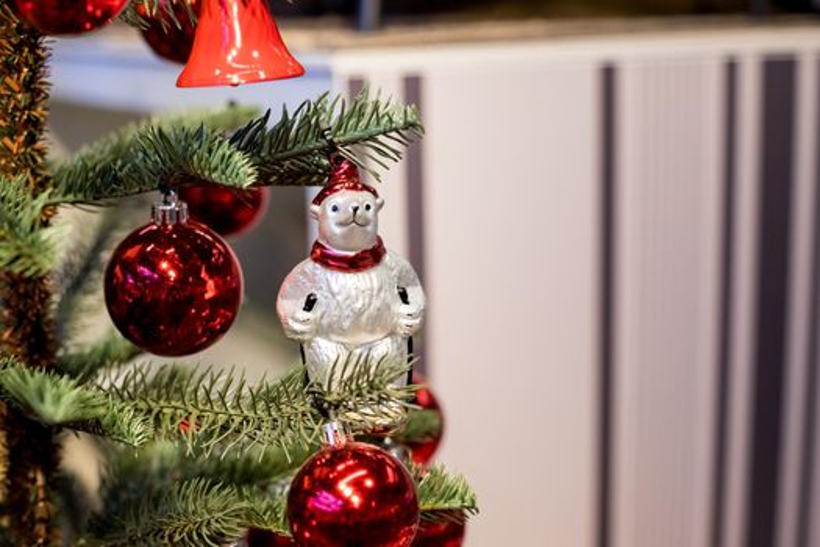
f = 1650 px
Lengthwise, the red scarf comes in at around 0.031 meters.
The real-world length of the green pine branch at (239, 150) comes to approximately 0.165 meters.
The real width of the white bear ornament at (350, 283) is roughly 0.060 meters.
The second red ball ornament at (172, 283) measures 0.060 meters across.
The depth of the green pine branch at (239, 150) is 0.731 meters.
